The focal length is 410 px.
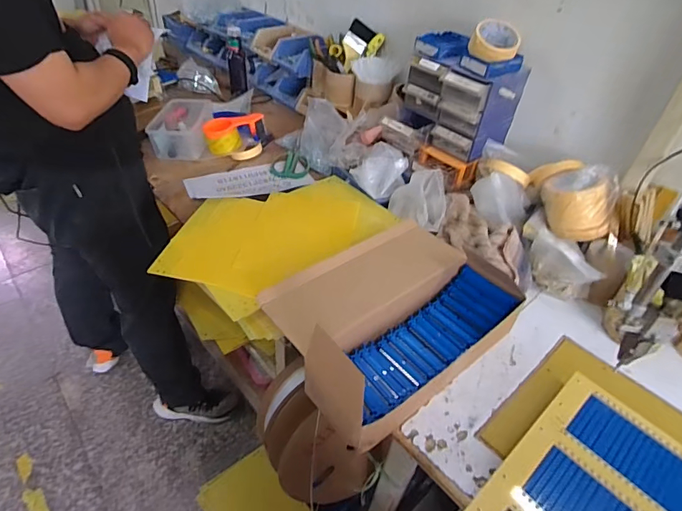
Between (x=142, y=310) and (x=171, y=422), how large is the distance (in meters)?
0.508

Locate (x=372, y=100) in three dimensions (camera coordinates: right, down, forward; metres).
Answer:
(0.088, -0.437, 1.166)

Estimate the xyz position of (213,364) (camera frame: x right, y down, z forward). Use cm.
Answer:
(-49.8, 42.8, 162.2)

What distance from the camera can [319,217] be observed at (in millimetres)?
875

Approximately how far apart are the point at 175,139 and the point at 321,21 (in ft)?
2.257

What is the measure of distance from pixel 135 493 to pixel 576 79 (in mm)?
1650

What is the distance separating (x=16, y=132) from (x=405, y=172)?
802 mm

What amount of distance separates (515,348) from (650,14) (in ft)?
2.137

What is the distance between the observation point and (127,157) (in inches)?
38.36

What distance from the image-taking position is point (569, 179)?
857mm

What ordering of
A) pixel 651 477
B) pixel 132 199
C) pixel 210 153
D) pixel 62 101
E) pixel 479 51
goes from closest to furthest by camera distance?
pixel 651 477, pixel 62 101, pixel 479 51, pixel 132 199, pixel 210 153

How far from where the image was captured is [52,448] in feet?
4.477

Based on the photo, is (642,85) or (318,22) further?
(318,22)

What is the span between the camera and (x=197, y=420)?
141.8 cm

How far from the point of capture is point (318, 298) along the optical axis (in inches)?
25.38

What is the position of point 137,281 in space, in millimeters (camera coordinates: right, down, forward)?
(-546, 70, 1113)

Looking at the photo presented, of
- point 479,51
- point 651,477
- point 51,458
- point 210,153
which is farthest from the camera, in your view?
point 51,458

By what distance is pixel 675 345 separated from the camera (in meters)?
0.805

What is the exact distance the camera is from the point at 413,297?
2.368 feet

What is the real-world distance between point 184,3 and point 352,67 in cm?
92.9

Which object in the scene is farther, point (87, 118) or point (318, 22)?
point (318, 22)

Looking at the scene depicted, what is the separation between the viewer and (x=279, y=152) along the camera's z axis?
1161 mm

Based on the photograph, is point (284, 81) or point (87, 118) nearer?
point (87, 118)
